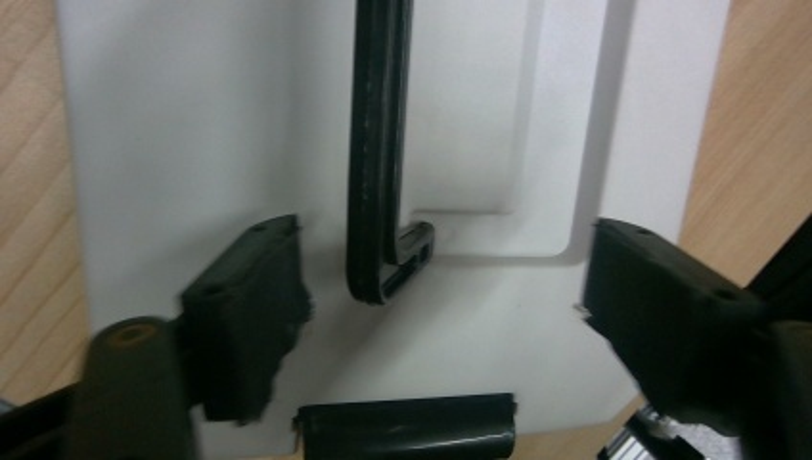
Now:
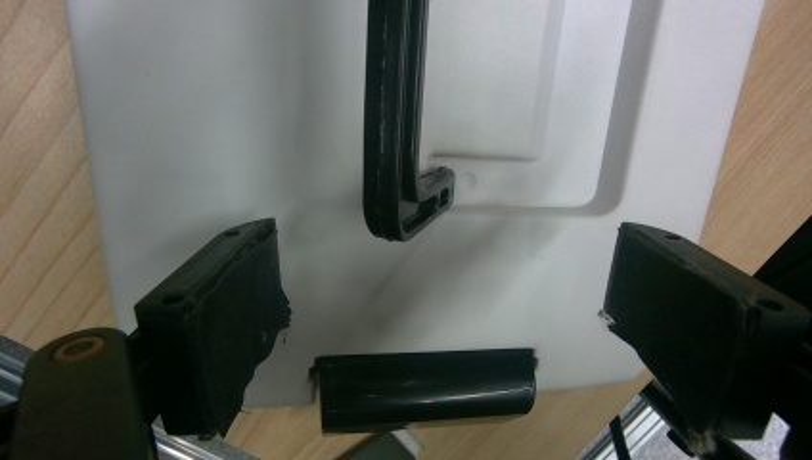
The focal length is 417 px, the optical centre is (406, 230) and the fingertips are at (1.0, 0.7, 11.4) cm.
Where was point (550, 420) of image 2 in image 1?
out of view
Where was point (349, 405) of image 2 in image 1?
[335, 452]
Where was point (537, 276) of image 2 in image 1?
[514, 324]
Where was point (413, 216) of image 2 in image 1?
[394, 275]
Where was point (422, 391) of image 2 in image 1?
[406, 438]
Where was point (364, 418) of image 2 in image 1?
out of view
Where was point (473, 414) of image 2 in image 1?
[458, 459]
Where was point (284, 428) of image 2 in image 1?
out of view
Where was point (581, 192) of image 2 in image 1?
[555, 242]
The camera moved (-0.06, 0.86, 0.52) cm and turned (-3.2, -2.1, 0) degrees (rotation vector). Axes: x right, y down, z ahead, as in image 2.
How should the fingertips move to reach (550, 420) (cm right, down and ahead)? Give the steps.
In image 1: out of view, so can't triangulate
Depth ≈ 17.9 cm
Right of the camera = (x − centre x) × depth ÷ focal length = (550 − 406) × 17.9 ÷ 417 = 6.2 cm
Down from the camera = (y − centre y) × depth ÷ focal length = (420 − 230) × 17.9 ÷ 417 = 8.2 cm
From the fingertips = (right, down, depth) − fingertips = (6.2, 8.2, 17.9) − (1.0, 0.7, 11.4) = (5.2, 7.5, 6.5) cm
Between the fingers? no
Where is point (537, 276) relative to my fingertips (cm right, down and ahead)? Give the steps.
In image 1: (514, 324)
Lens distortion: small
Without the rotation = (514, 324) rotated by (3.2, 2.1, 0) degrees = (529, 301)
Disparity in y = 301 − 276 = 25 px
Pixels from centre = 301 − 230 = 71 px
Depth = (focal length × move down − pixels from centre × move ahead) ÷ disparity = (417 × 0.86 − 71 × 0.52) ÷ 25 = (358.62 − 36.92) ÷ 25 = 321.7 ÷ 25 = 12.9 cm
Right of the camera = (x − centre x) × depth ÷ focal length = (537 − 406) × 12.9 ÷ 417 = 4.1 cm
Down from the camera = (y − centre y) × depth ÷ focal length = (276 − 230) × 12.9 ÷ 417 = 1.4 cm
From the fingertips = (right, down, depth) − fingertips = (4.1, 1.4, 12.9) − (1.0, 0.7, 11.4) = (3.1, 0.7, 1.5) cm
Between the fingers? maybe
